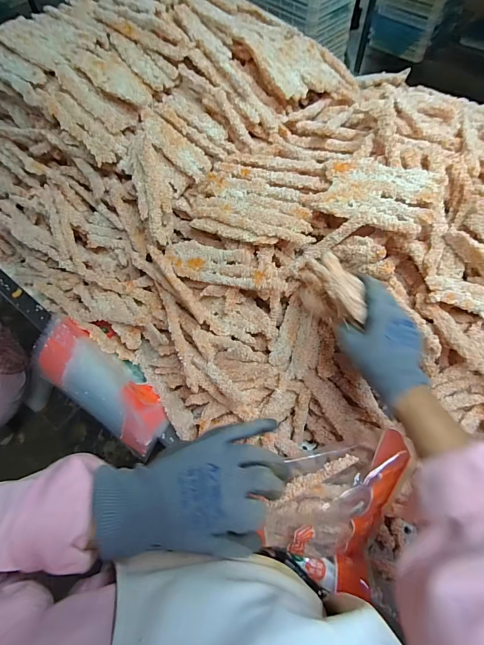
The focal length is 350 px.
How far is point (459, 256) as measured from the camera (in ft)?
1.436

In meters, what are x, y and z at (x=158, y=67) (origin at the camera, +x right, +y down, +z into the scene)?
(-0.129, -0.391, 0.539)

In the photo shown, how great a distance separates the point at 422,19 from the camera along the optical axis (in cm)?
153.0

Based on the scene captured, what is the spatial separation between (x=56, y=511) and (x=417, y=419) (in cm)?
32.3

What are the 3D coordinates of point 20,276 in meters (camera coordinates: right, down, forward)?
(-0.359, -0.075, 0.569)

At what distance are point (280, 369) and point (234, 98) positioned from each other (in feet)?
1.340

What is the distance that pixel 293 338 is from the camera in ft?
1.680

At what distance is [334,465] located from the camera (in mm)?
361

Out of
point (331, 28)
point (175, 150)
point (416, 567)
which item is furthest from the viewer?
point (331, 28)

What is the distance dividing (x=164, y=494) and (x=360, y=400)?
31.6 cm

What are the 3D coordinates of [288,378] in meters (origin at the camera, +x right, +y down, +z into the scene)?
(0.066, 0.079, 0.491)

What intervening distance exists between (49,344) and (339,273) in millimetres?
405

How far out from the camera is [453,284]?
0.435m

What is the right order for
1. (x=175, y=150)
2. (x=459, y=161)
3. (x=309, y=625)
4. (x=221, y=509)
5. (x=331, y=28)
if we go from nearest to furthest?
(x=309, y=625), (x=221, y=509), (x=459, y=161), (x=175, y=150), (x=331, y=28)

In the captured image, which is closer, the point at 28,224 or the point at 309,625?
the point at 309,625

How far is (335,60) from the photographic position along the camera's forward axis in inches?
25.42

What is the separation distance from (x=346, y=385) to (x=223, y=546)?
11.14 inches

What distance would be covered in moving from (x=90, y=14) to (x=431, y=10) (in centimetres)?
164.2

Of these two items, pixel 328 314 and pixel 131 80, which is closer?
pixel 328 314

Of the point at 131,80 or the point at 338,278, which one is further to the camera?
the point at 131,80

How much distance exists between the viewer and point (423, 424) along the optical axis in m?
0.341

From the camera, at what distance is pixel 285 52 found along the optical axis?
0.578 m

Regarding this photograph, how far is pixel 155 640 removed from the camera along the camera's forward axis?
0.196 metres
